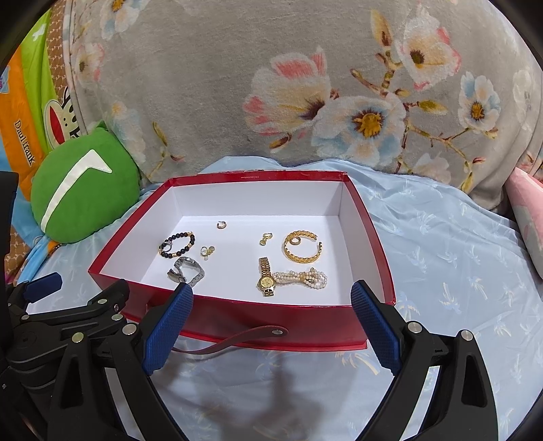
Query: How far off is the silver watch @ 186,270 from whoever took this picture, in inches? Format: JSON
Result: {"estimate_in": 11.5}
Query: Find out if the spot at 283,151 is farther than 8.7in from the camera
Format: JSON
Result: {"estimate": true}
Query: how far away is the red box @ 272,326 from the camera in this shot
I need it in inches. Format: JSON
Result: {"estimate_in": 6.5}
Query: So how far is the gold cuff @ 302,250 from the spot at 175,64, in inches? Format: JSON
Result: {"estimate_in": 17.5}
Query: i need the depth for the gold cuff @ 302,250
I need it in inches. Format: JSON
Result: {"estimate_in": 12.5}
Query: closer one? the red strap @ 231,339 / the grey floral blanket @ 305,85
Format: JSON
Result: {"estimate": "red strap"}
